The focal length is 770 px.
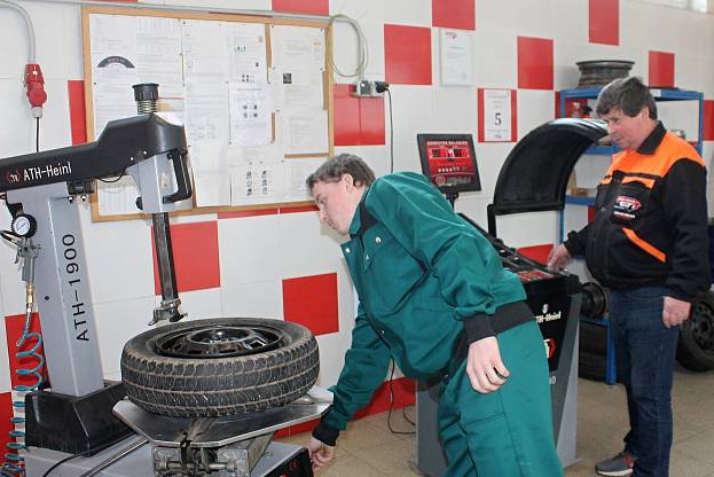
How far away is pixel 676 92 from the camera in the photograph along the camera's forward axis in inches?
189

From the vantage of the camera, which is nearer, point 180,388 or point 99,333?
point 180,388

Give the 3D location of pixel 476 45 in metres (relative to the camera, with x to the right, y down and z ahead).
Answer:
(0.70, -1.12, 4.46)

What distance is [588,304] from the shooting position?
3.60m

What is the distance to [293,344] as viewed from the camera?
2.13 m

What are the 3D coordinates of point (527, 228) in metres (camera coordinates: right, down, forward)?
(1.09, -0.06, 4.87)

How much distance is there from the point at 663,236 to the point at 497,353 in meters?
1.44

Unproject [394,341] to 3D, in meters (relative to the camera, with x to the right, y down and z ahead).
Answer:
(0.11, 0.30, 2.22)

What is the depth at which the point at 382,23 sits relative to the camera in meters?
4.11

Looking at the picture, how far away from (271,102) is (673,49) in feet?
10.8

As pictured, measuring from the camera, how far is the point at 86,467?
2271mm

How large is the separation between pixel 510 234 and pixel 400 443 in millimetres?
1586

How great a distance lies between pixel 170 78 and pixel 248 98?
38cm

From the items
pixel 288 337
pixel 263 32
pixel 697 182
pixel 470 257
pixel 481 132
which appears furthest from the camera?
pixel 481 132

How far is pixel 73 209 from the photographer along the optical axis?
242 centimetres

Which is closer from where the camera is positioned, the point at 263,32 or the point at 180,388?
the point at 180,388

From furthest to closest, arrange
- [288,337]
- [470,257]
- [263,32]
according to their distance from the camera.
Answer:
[263,32] → [288,337] → [470,257]

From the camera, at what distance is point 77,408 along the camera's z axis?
2.35m

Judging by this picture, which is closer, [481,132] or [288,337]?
[288,337]

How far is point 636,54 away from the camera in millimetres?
5264

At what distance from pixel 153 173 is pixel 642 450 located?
2.20m

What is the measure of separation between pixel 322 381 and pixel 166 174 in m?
2.12

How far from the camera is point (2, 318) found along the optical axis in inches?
128
